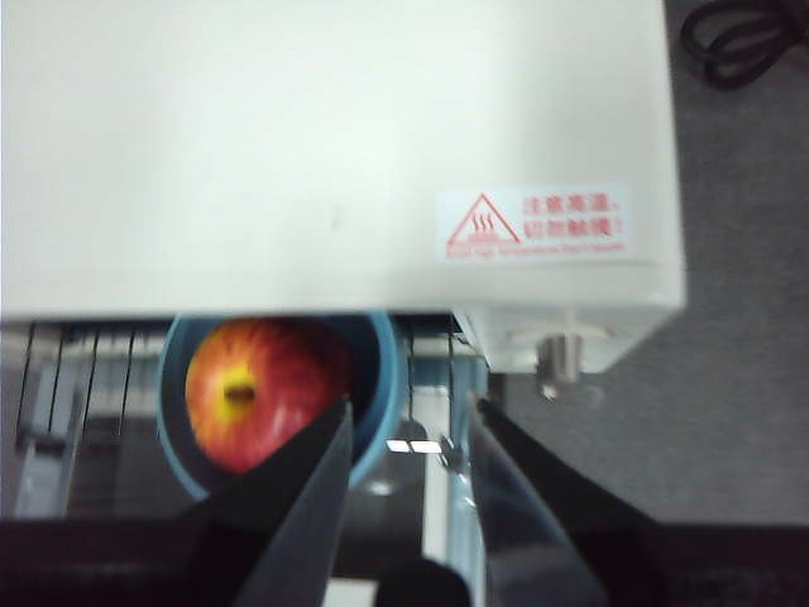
**How far does the TCP still need to travel forward to reach the level of the apple at <259, 393>? A rough figure will do.**
It's 10cm.

**What's the distance from the claw tips to the bowl at <381, 367>? A rough figure will do.**
Roughly 12cm.

**Give me the side offset to the apple at <259, 393>, measured from the fingertips. A rough figure will do.**
Approximately 7cm to the left.

